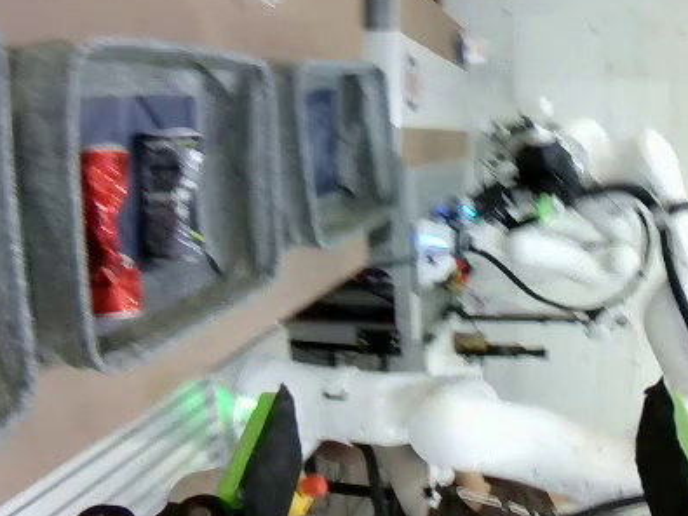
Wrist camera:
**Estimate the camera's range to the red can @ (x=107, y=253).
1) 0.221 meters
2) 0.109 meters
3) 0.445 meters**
3)

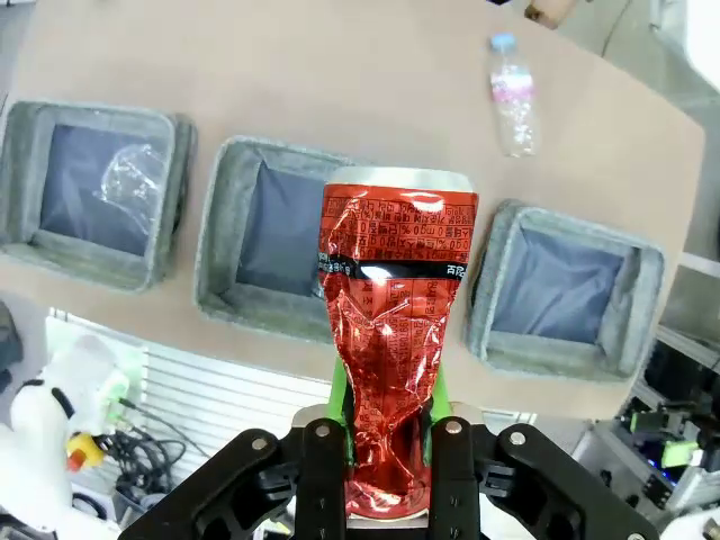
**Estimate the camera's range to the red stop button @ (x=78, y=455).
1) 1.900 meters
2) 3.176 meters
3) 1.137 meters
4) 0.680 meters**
4)

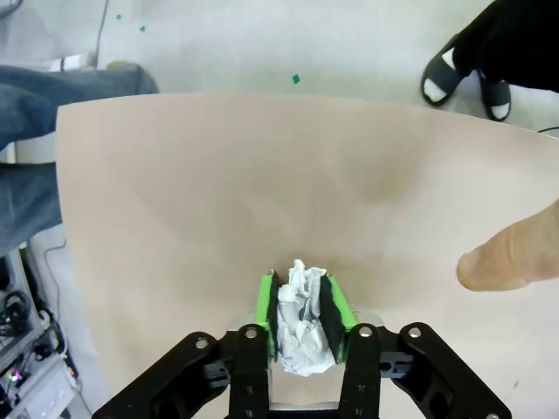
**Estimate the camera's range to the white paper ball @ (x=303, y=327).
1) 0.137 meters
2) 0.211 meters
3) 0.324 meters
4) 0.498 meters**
1)

